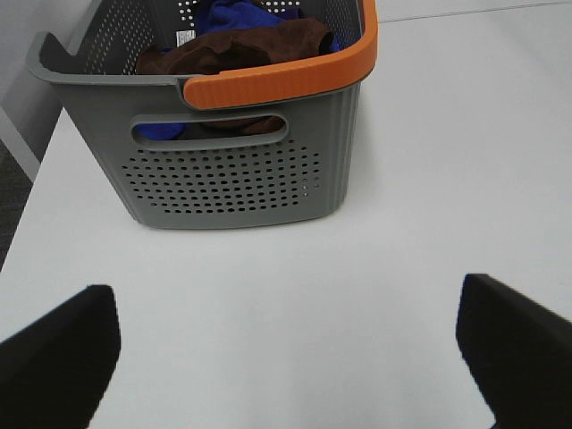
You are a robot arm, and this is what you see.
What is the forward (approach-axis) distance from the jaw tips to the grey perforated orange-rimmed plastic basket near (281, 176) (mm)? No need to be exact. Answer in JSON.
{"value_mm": 272}
